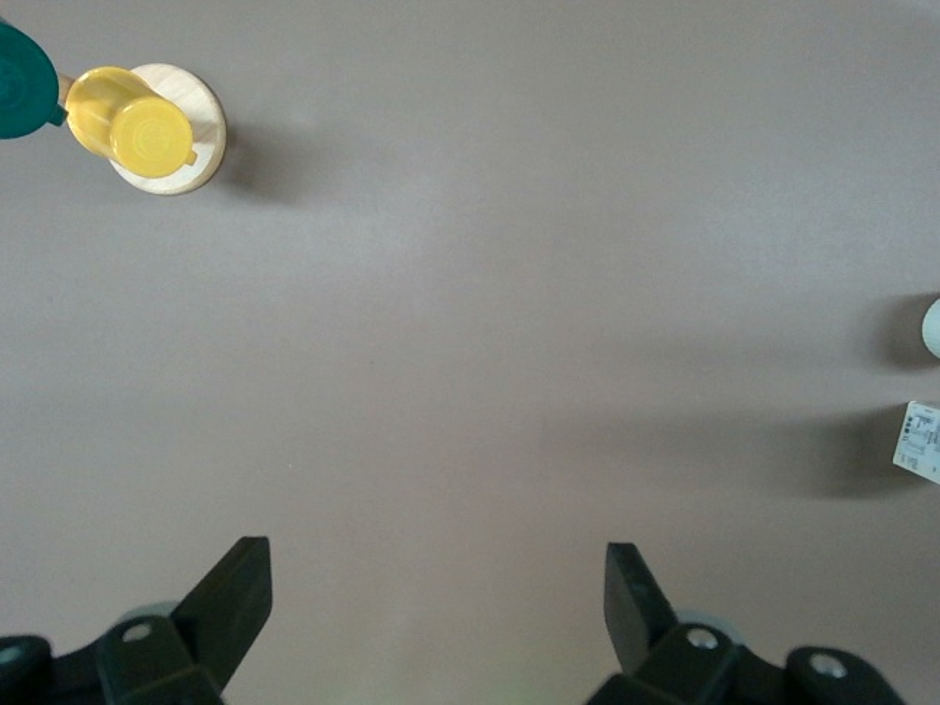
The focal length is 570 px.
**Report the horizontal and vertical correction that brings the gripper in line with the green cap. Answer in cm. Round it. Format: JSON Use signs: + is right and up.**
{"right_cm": -26, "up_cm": 20}

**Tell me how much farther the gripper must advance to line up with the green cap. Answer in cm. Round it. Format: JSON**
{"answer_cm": 20}

